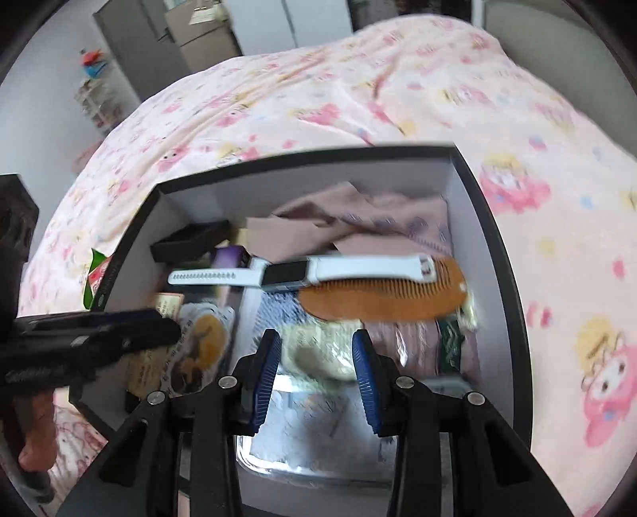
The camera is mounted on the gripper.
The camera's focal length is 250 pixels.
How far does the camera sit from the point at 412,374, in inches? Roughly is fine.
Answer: 5
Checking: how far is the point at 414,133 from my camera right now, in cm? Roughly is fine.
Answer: 27
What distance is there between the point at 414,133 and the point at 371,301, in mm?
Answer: 244
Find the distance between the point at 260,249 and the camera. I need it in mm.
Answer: 215
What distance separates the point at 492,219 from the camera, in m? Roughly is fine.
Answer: 0.11
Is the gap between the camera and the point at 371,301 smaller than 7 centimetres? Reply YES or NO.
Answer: NO
